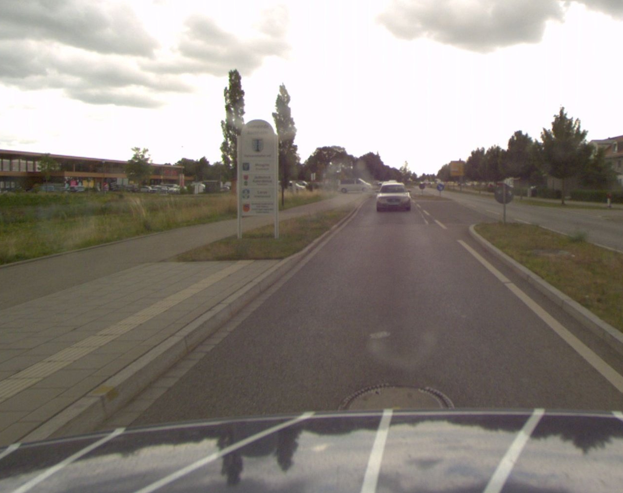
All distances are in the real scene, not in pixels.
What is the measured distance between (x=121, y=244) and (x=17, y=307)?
631 cm

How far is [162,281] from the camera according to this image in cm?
772

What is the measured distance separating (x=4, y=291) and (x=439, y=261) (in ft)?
23.3

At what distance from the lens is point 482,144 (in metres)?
65.0

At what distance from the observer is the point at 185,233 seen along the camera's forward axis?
15060 mm

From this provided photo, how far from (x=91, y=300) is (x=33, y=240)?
1038cm

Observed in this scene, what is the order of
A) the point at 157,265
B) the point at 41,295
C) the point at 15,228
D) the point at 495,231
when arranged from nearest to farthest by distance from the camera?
the point at 41,295 < the point at 157,265 < the point at 495,231 < the point at 15,228

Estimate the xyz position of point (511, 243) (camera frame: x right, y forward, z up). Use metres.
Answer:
(4.75, 9.97, 0.04)

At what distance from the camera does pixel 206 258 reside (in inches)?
378

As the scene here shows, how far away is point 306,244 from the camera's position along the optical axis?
11.0m

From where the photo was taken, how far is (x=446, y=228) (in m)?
14.1

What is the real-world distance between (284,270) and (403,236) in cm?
561

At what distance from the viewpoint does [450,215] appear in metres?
19.1

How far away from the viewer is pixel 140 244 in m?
12.9

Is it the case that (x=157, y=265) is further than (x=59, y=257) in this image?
No

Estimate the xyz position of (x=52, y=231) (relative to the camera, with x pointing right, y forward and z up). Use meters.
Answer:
(-9.38, 18.78, 0.73)

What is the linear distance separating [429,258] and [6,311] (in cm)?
671

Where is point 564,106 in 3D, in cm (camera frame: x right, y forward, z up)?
(1892, 2952, 1025)

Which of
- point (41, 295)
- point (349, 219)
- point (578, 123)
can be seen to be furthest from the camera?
point (578, 123)

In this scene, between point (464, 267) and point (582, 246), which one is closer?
point (464, 267)

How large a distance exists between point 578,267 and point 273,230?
8.86m

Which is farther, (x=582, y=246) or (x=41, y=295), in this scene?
(x=582, y=246)

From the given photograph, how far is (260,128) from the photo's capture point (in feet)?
36.1
